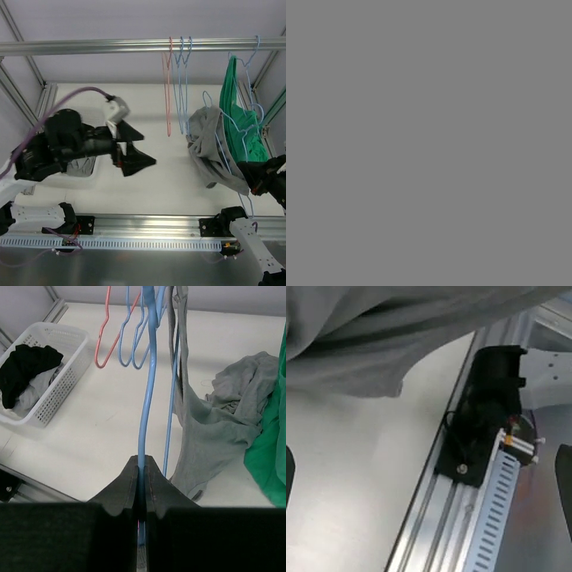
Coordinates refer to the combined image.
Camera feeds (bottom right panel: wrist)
At what distance from the camera does the point at x=501, y=292 appear?
About 14.0 inches.
Between the point at x=361, y=305 and the point at x=409, y=567, what's closest to the camera?
The point at x=361, y=305.
The point at x=409, y=567 is how far from the point at x=449, y=569?
About 2.0 inches.
